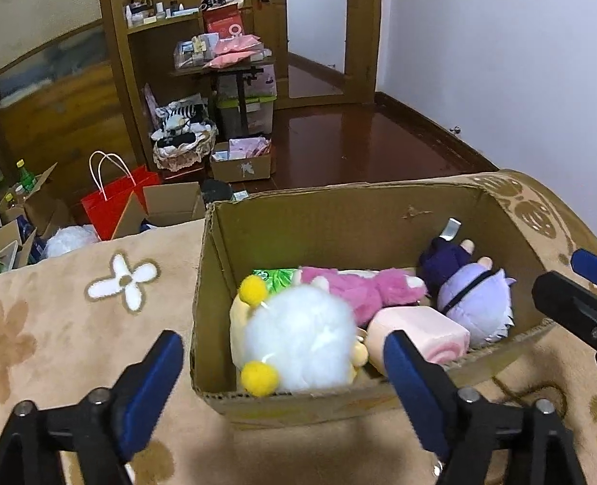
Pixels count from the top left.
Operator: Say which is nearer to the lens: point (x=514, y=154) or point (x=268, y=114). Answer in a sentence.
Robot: Of point (x=514, y=154) and point (x=268, y=114), the one in front from the camera's view is point (x=514, y=154).
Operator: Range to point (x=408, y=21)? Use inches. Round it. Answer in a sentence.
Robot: The distance from the camera to point (x=408, y=21) is 54 inches.
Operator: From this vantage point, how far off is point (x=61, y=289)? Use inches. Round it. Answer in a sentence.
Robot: From the viewpoint of this photo, point (x=61, y=289) is 11 inches away.
